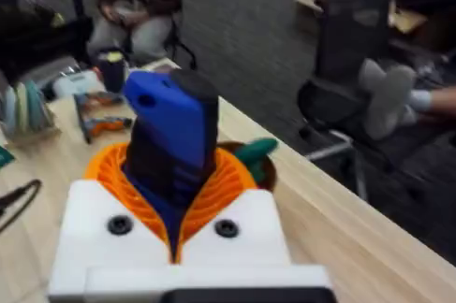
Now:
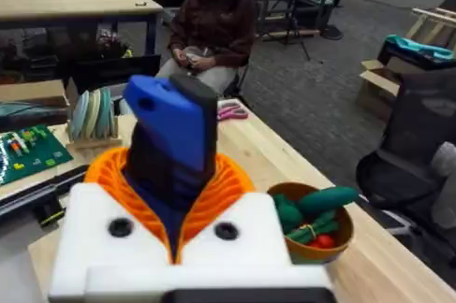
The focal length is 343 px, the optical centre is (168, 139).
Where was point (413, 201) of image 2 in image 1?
[347, 120]
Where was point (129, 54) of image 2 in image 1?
[60, 18]
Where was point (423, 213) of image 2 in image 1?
[358, 129]
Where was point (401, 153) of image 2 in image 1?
[332, 77]
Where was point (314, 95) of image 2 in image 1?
[254, 27]
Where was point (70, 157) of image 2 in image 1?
[12, 157]
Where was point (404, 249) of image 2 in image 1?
[327, 177]
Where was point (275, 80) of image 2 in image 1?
[215, 18]
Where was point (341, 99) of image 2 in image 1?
[280, 26]
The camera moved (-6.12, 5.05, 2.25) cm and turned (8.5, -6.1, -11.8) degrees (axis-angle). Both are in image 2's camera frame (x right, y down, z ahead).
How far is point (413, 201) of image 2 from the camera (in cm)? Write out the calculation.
In image 1: (347, 120)
Lens distortion: small
With the camera's turn undone = (347, 120) rotated by (-8.5, 6.1, 11.8) degrees = (393, 215)
Disparity in x = 393 - 413 = -20 px
Pixels from centre = 393 - 168 = 225 px
Depth = (focal length * move right - pixels from centre * move ahead) / disparity = (343 * (-6.12) - 225 * 2.25) / (-20) = (-2099.16 - 506.25) / (-20) = -2605.41 / (-20) = 130.3 cm
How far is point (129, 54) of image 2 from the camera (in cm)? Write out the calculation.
In image 1: (60, 18)
Lens distortion: small
With the camera's turn undone = (60, 18) rotated by (-8.5, 6.1, 11.8) degrees = (122, 60)
Disparity in x = 122 - 129 = -7 px, too small to triangulate
Estimated depth: about 294.6 cm
